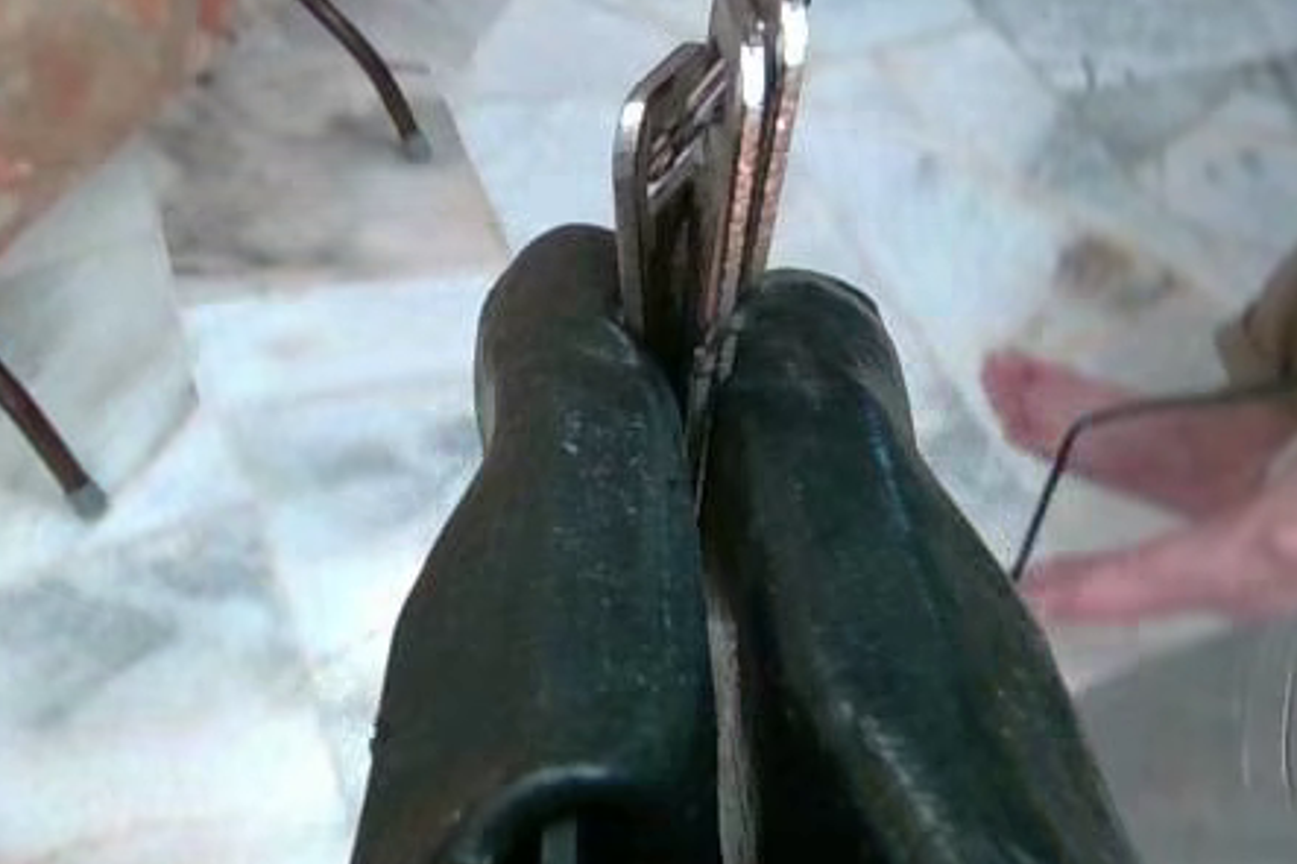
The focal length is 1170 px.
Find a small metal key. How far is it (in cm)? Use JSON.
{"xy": [671, 124], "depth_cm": 8.0}
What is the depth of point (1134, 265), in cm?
112.8
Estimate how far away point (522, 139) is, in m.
1.185
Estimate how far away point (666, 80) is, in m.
0.080
